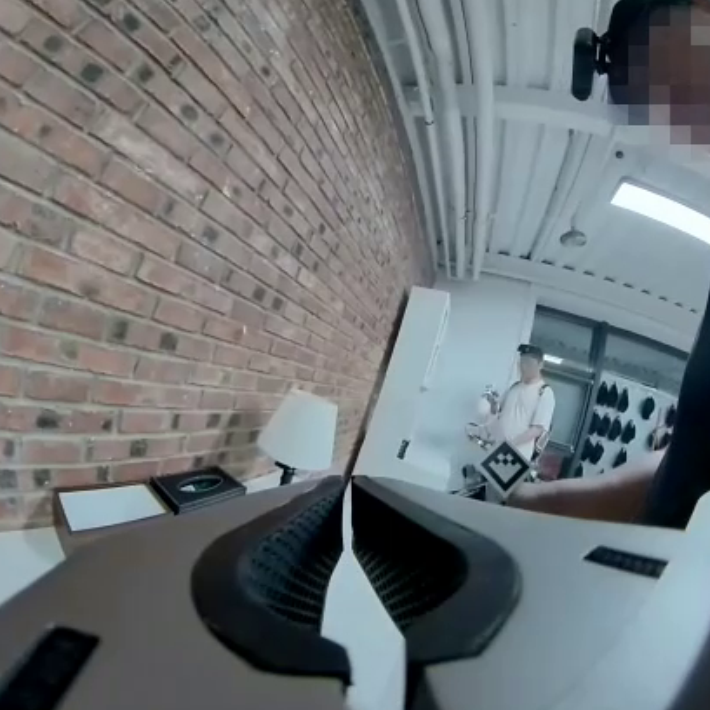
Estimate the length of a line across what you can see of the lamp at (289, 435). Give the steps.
Physical span ≈ 20.0 cm
Edge pixels: (265, 426), (333, 453)
Apparent span = √((333 − 265)² + (453 − 426)²) = 73 px
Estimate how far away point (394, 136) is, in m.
1.145
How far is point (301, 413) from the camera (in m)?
0.674
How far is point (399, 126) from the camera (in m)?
1.168
